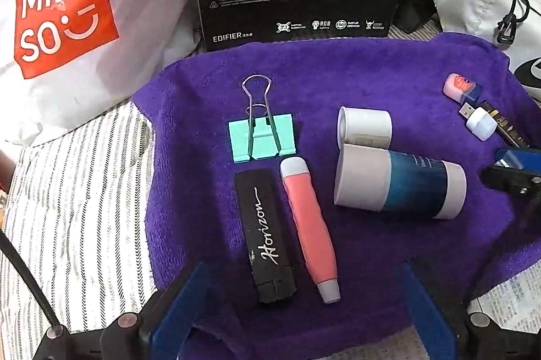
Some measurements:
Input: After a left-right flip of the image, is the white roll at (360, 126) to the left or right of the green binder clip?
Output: Left.
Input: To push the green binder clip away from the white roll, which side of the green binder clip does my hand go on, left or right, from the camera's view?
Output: Right.
